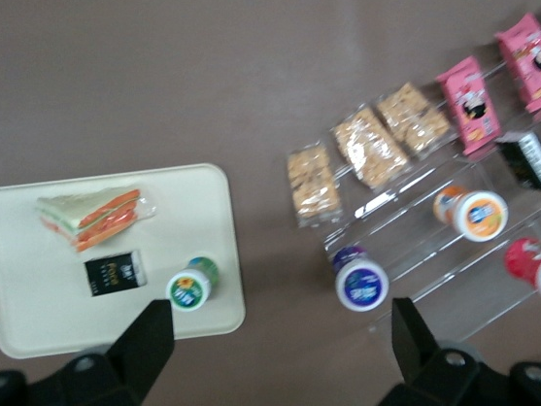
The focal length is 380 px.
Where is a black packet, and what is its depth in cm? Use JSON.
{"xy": [115, 273], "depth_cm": 54.7}
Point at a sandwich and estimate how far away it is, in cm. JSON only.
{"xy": [90, 214], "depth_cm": 48.8}
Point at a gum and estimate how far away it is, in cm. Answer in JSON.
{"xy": [190, 287], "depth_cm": 48.7}
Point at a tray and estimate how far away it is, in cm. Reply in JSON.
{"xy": [223, 232], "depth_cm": 57.5}
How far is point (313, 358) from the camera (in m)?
0.596
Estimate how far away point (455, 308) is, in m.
0.596
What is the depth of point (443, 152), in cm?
56.9
